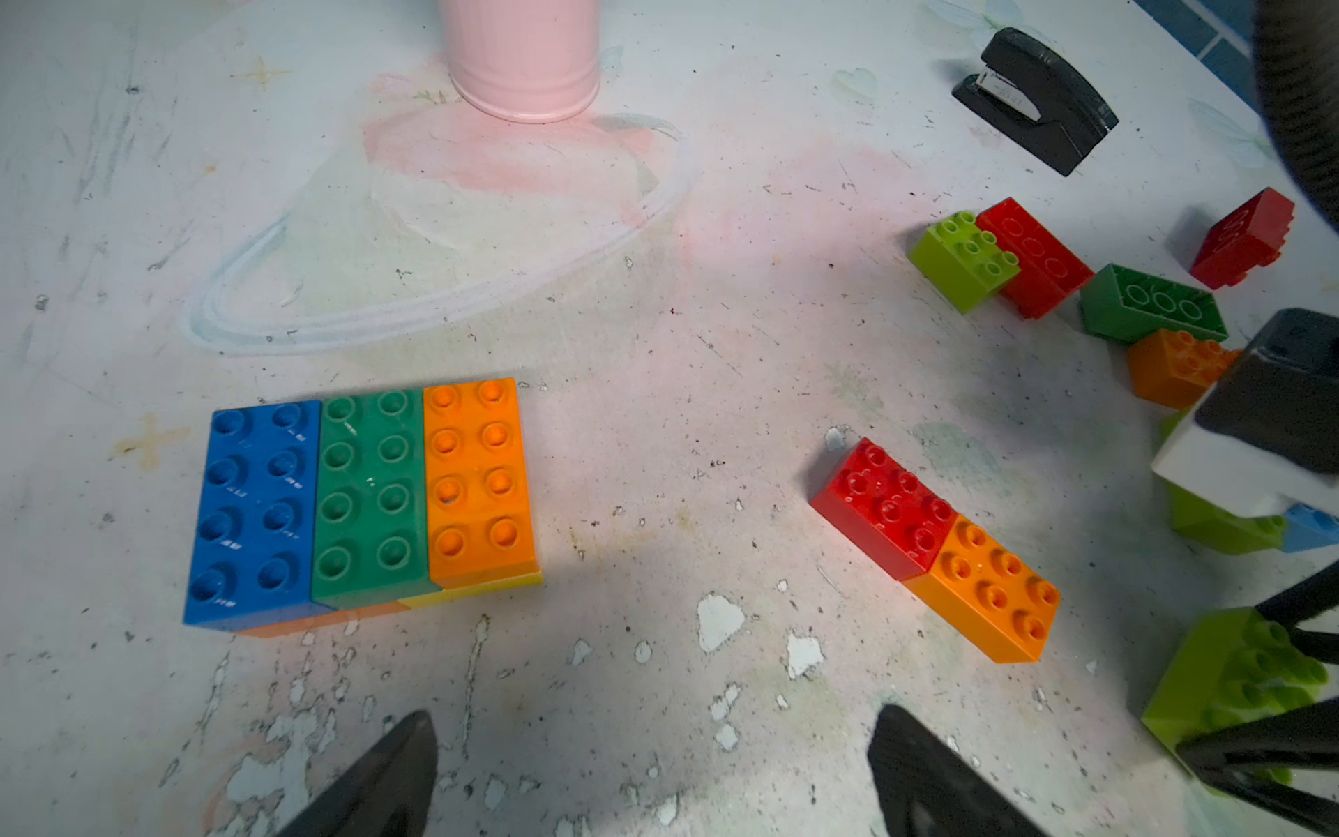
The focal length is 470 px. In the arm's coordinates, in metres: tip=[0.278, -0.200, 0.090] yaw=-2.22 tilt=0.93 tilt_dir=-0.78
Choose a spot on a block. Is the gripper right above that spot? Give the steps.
Block: at (368, 501)
Going straight down, the gripper lands at: (617, 702)
Gap right in the image: about -0.083 m
Gap up in the image: about 0.054 m
Image right, in the arm's axes = (cos(yaw), sin(yaw)) = (cos(-2.22), sin(-2.22)) = (-0.605, -0.797)
Image up, in the arm's axes = (-sin(yaw), cos(yaw)) = (0.797, -0.605)
Move = gap right * image right + gap up * image up = -0.083 * (-0.605, -0.797) + 0.054 * (0.797, -0.605) = (0.093, 0.033) m
Goal = tip + move = (0.278, -0.200) + (0.093, 0.033) = (0.371, -0.167) m
Distance to move = sqrt(0.093^2 + 0.033^2) = 0.099 m
Lined up (within 0.02 m)? 0.099 >= 0.02, so no
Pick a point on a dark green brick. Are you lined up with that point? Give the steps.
Dark green brick: at (1152, 309)
Going straight down, the gripper lands at: (617, 702)
Gap right in the image: about 0.292 m
Gap up in the image: about 0.181 m
Image right, in the arm's axes = (cos(yaw), sin(yaw)) = (cos(-2.22), sin(-2.22)) = (-0.605, -0.797)
Image up, in the arm's axes = (-sin(yaw), cos(yaw)) = (0.797, -0.605)
Move = gap right * image right + gap up * image up = 0.292 * (-0.605, -0.797) + 0.181 * (0.797, -0.605) = (-0.032, -0.342) m
Goal = tip + move = (0.278, -0.200) + (-0.032, -0.342) = (0.246, -0.542) m
Distance to move = sqrt((-0.032)^2 + (-0.342)^2) = 0.343 m
Lined up (within 0.02 m)? 0.343 >= 0.02, so no
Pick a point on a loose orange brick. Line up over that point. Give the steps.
Loose orange brick: at (1175, 365)
Going straight down, the gripper lands at: (617, 702)
Gap right in the image: about 0.286 m
Gap up in the image: about 0.146 m
Image right, in the arm's axes = (cos(yaw), sin(yaw)) = (cos(-2.22), sin(-2.22)) = (-0.605, -0.797)
Image up, in the arm's axes = (-sin(yaw), cos(yaw)) = (0.797, -0.605)
Move = gap right * image right + gap up * image up = 0.286 * (-0.605, -0.797) + 0.146 * (0.797, -0.605) = (-0.057, -0.316) m
Goal = tip + move = (0.278, -0.200) + (-0.057, -0.316) = (0.221, -0.516) m
Distance to move = sqrt((-0.057)^2 + (-0.316)^2) = 0.321 m
Lined up already (within 0.02 m)? 0.321 >= 0.02, so no
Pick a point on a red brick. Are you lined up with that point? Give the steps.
Red brick: at (884, 508)
Going straight down, the gripper lands at: (617, 702)
Gap right in the image: about 0.103 m
Gap up in the image: about 0.064 m
Image right, in the arm's axes = (cos(yaw), sin(yaw)) = (cos(-2.22), sin(-2.22)) = (-0.605, -0.797)
Image up, in the arm's axes = (-sin(yaw), cos(yaw)) = (0.797, -0.605)
Move = gap right * image right + gap up * image up = 0.103 * (-0.605, -0.797) + 0.064 * (0.797, -0.605) = (-0.011, -0.121) m
Goal = tip + move = (0.278, -0.200) + (-0.011, -0.121) = (0.267, -0.321) m
Distance to move = sqrt((-0.011)^2 + (-0.121)^2) = 0.121 m
Lined up (within 0.02 m)? 0.121 >= 0.02, so no
